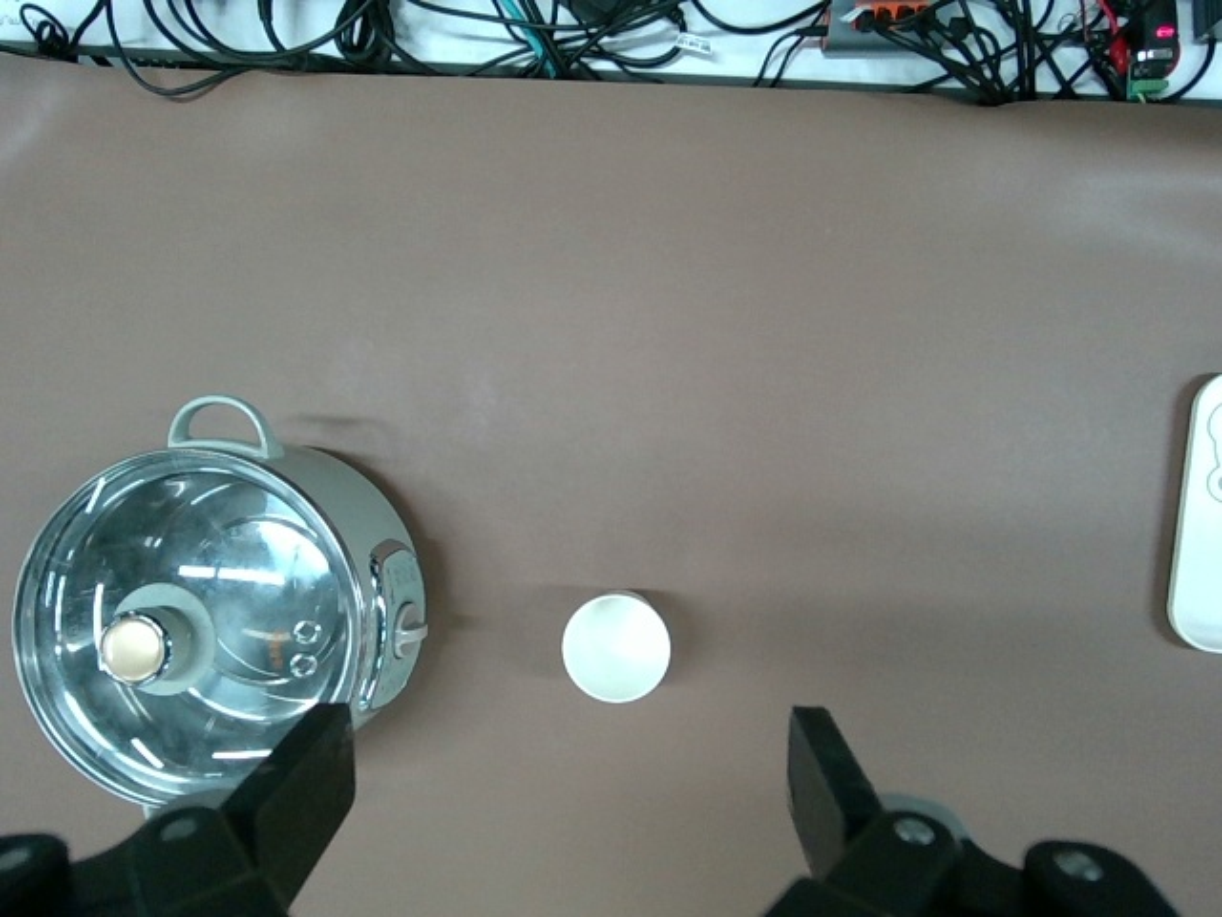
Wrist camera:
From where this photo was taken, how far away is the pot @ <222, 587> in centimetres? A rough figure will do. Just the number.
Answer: 57
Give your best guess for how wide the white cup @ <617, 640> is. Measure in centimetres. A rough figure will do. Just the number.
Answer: 8
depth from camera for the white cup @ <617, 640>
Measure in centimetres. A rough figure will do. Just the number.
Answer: 53
